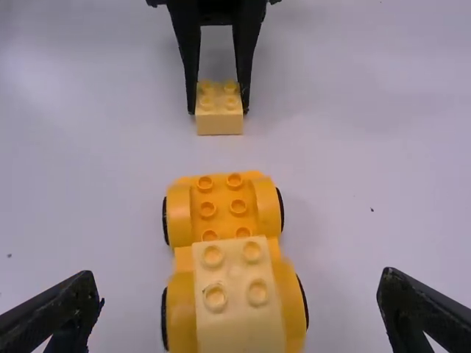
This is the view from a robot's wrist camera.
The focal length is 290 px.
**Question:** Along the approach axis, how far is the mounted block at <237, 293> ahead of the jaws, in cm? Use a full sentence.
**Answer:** Along the tool axis, the mounted block at <237, 293> sits beyond the tool tip by 0.8 cm.

